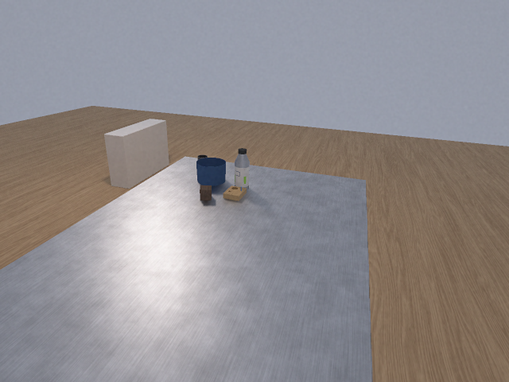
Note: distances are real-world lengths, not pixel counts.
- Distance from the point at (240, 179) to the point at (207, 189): 5.4 inches
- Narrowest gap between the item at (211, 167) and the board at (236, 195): 2.5 inches
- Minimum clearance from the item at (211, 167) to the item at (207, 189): 3.3 inches
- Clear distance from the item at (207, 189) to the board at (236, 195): 1.5 inches
